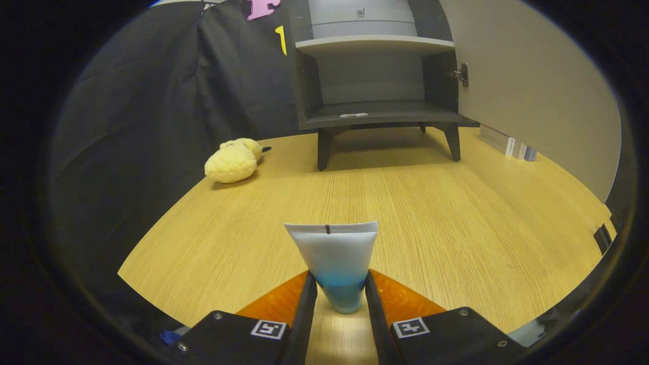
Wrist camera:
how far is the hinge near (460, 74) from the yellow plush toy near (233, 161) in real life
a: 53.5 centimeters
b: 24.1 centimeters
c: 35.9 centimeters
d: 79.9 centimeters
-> a
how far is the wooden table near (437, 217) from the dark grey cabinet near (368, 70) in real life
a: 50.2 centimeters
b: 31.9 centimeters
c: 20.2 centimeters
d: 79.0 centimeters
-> a
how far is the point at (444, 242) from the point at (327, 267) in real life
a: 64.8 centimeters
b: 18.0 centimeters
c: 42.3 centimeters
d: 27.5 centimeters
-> b
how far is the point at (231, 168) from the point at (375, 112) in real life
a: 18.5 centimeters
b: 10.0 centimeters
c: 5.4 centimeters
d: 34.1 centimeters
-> d
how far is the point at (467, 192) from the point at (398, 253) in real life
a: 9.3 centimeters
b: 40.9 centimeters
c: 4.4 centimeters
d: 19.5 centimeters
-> d
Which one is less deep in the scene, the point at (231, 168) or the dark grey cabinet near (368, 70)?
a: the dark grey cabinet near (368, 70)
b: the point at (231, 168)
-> b
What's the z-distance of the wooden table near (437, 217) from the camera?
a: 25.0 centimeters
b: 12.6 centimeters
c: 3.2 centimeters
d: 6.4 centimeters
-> a
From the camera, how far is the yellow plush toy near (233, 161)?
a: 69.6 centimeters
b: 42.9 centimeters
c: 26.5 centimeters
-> b
